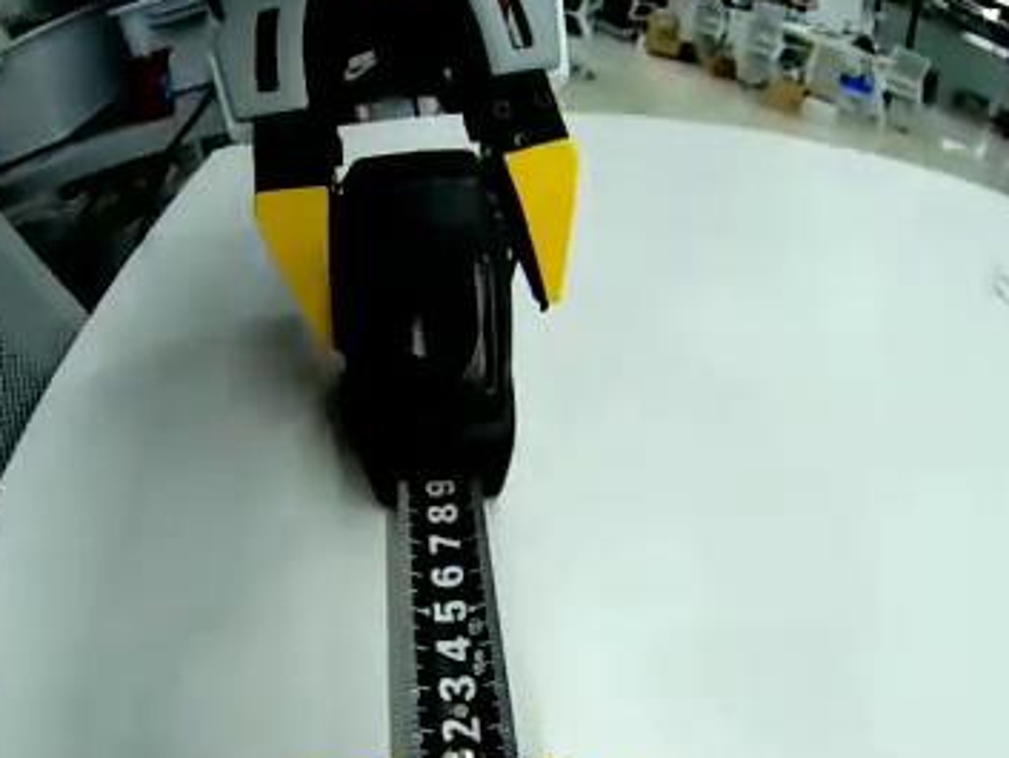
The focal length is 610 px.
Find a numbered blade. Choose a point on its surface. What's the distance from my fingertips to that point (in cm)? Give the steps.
Where the fingertips would meet: at (487, 744), depth: about 12.5 cm
Numbered blade: at (458, 753), depth: about 11.8 cm
Ahead = object depth - fingertip depth = 11.8 - 12.5 = -0.7 cm
Right of the fingertips: about -0.6 cm
Down from the fingertips: about -0.1 cm
Total distance = sqrt(ahead^2 + right^2 + down^2) = sqrt((-0.7)^2 + (-0.6)^2 + (-0.1)^2) = 0.9 cm
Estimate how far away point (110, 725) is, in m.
0.129
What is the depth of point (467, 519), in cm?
16.3
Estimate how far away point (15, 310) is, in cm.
24.7
